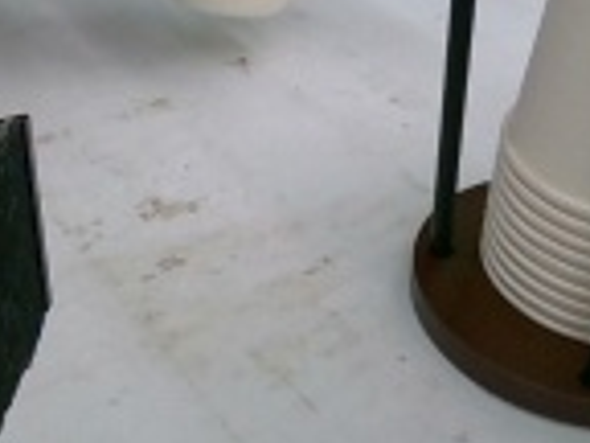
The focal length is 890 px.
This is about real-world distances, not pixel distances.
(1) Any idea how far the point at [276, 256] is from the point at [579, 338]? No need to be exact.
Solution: About 99 millimetres, straight-line.
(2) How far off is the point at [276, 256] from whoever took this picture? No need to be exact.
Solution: Around 296 millimetres.
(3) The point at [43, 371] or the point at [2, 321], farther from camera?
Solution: The point at [43, 371] is more distant.
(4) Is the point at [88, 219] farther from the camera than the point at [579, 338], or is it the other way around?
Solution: The point at [88, 219], I'd say.
